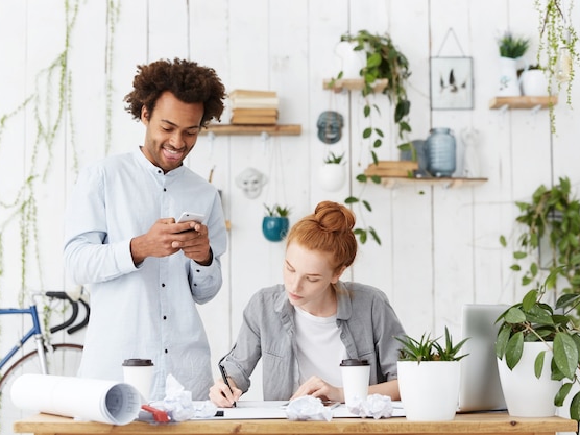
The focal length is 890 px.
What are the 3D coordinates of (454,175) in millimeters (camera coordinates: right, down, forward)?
(768, -195, 4141)

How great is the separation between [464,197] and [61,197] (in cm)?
186

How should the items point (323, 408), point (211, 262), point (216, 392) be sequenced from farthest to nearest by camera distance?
point (211, 262)
point (216, 392)
point (323, 408)

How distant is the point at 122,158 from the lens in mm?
2606

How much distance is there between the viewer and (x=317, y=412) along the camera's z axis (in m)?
1.64

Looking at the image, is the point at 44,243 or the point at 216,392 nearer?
the point at 216,392

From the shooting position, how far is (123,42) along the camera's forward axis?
4089 mm

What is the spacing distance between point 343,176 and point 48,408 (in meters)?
2.52

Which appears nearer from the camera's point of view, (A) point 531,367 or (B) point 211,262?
(A) point 531,367

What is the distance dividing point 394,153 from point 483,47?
670 millimetres

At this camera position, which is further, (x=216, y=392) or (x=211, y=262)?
(x=211, y=262)

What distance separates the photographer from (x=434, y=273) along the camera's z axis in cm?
411

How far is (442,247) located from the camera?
13.5ft

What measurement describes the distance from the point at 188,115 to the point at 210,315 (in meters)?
1.67

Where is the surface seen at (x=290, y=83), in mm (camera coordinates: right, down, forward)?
(2, -619, 4113)

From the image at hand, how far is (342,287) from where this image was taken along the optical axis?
8.06 feet

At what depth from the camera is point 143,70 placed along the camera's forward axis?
2594 millimetres

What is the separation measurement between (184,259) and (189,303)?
0.13 metres

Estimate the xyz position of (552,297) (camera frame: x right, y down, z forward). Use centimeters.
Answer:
(123, 38, 414)

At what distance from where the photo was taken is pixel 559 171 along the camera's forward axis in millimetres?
4156

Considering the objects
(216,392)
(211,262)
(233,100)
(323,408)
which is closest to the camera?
(323,408)

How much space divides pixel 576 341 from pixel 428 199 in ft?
8.00

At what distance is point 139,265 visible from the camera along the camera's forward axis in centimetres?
237
